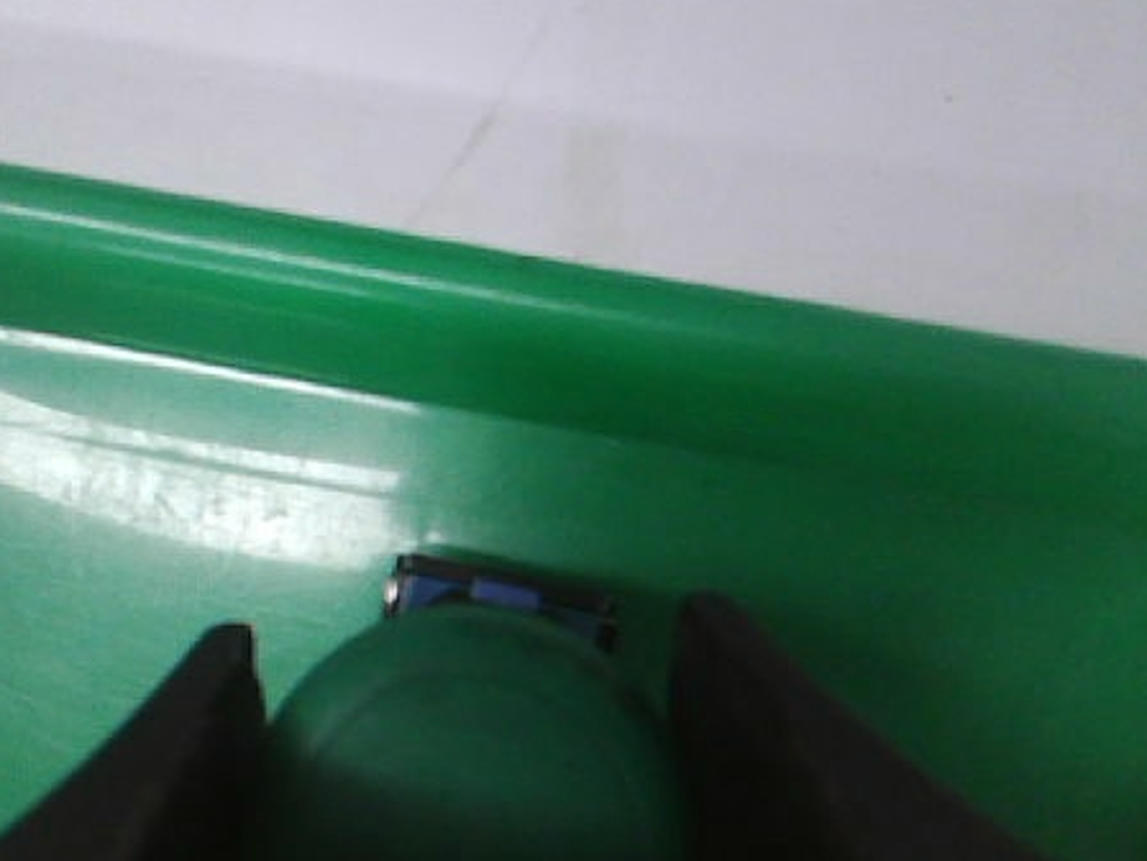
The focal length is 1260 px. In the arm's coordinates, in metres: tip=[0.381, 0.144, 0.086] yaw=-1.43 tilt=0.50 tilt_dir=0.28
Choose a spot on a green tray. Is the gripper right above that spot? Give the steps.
Green tray: pixel (1010, 544)
Where the gripper would land: (485, 708)
Gap right in the image ≈ 0.071 m
Gap up in the image ≈ 0.013 m
Image right, in the arm's axes = (cos(yaw), sin(yaw)) = (cos(-1.43), sin(-1.43)) = (0.140, -0.990)
Image up, in the arm's axes = (-sin(yaw), cos(yaw)) = (0.990, 0.140)
Move = gap right × image right + gap up × image up = 0.071 × (0.140, -0.990) + 0.013 × (0.990, 0.140) = (0.023, -0.068) m
New position = tip + move = (0.381, 0.144) + (0.023, -0.068) = (0.404, 0.076) m
Length of the move = √(0.023² + (-0.068)²) = 0.072 m
Lined up (within 0.02 m)? 0.072 ≥ 0.02, so no
